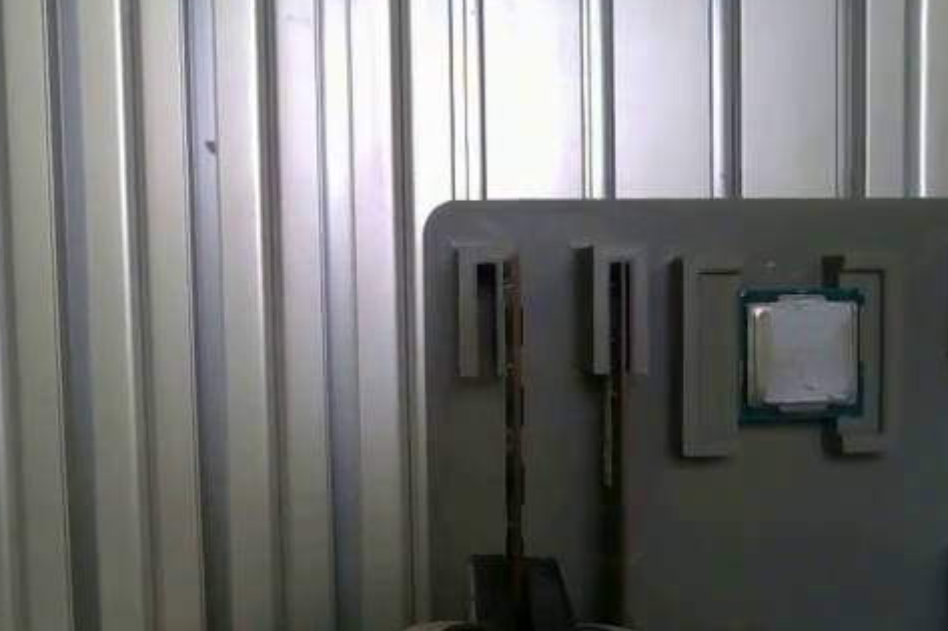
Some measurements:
(1) Looking at this photo, what's the depth of the square processor chip at (800, 337)?
(A) 12.3 in (B) 8.8 in
Solution: (B)
(2) Find the true width of the square processor chip at (800, 337).
(A) 0.4 in (B) 1.3 in (C) 0.8 in (D) 2.3 in
Solution: (B)
